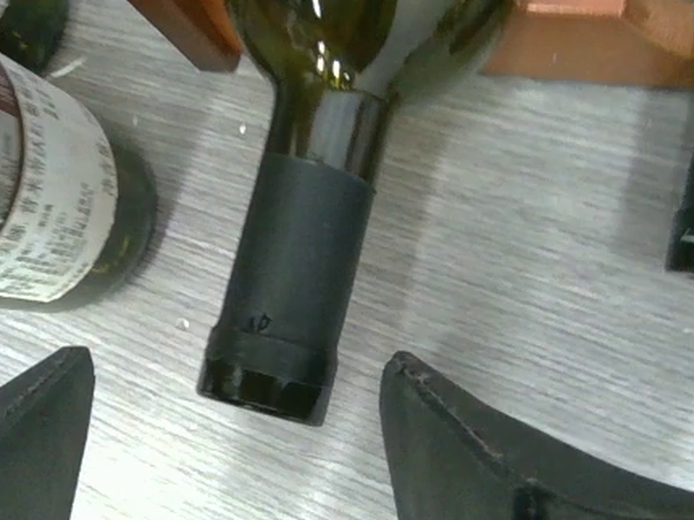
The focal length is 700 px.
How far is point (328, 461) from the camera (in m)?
0.22
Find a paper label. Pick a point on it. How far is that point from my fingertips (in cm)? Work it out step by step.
Where the fingertips would meet: at (230, 366), depth ~ 14.9 cm
Paper label: at (37, 264), depth ~ 19.4 cm
Forward = object depth - fingertip depth = 19.4 - 14.9 = 4.5 cm
Right of the fingertips ~ -5.5 cm
Down from the fingertips ~ -2.3 cm
Straight-line distance = sqrt(forward**2 + right**2 + down**2) = sqrt(4.5**2 + (-5.5)**2 + (-2.3)**2) = 7.5 cm
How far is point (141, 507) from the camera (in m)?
0.24
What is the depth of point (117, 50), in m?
0.27
